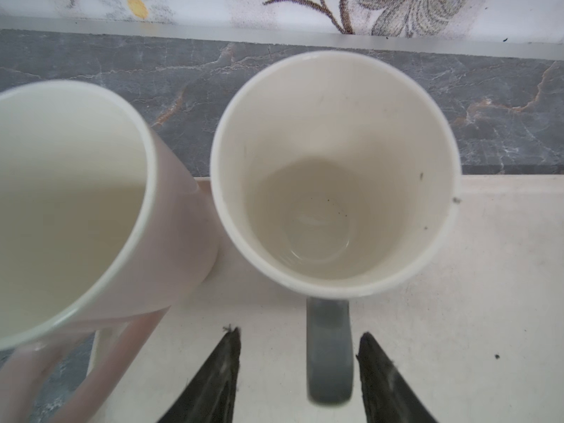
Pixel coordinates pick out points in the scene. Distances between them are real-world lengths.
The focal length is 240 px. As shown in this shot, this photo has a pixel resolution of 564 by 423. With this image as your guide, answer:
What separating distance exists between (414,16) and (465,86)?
0.298ft

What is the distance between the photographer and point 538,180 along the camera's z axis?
0.157 m

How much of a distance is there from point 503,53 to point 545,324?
21.6 cm

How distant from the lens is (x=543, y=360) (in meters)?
0.133

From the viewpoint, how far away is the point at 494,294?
0.476ft

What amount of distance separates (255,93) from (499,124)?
21.3 cm

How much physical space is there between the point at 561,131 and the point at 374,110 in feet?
0.683

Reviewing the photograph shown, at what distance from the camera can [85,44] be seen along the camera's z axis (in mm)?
234

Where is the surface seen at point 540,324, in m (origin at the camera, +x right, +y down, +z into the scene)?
(0.163, 0.067, 0.138)

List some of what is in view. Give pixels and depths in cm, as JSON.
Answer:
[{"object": "pale mug", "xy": [44, 205], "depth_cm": 10.9}]

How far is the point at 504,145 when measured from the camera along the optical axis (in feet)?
0.576

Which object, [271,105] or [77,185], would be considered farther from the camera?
[77,185]

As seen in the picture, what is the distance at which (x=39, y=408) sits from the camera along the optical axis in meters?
0.153

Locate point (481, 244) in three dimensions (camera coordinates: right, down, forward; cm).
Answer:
(13.7, 2.1, 15.3)

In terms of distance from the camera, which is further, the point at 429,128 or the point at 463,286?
the point at 463,286

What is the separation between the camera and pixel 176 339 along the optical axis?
0.504 feet

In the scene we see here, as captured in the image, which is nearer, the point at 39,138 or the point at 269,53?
the point at 39,138

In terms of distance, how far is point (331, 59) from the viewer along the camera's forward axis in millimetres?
83
